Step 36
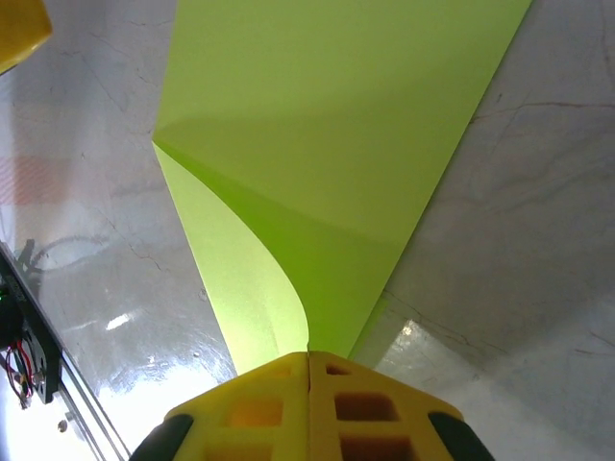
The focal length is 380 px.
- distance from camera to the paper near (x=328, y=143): 11 centimetres
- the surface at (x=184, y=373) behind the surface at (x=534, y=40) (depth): 12 centimetres
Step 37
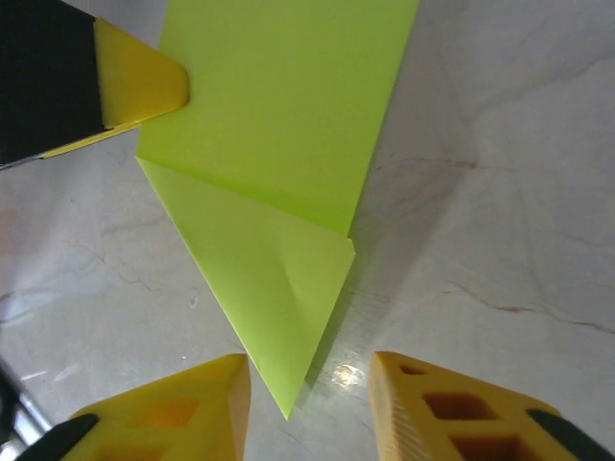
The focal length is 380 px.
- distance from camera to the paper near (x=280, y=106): 16 centimetres
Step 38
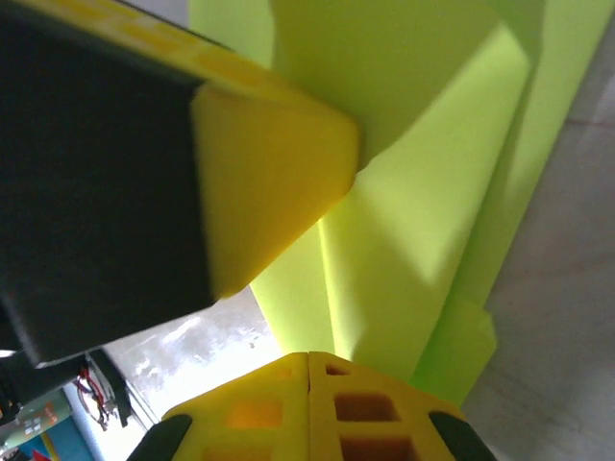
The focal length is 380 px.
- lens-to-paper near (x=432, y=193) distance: 7 centimetres
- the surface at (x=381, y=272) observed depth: 8 centimetres
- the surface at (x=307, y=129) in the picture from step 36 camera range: 12 centimetres
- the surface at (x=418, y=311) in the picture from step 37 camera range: 15 centimetres
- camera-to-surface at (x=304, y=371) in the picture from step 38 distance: 8 centimetres
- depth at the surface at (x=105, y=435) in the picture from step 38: 51 centimetres
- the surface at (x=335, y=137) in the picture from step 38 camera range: 7 centimetres
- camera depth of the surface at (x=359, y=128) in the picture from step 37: 16 centimetres
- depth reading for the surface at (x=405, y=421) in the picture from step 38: 6 centimetres
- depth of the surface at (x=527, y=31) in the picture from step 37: 13 centimetres
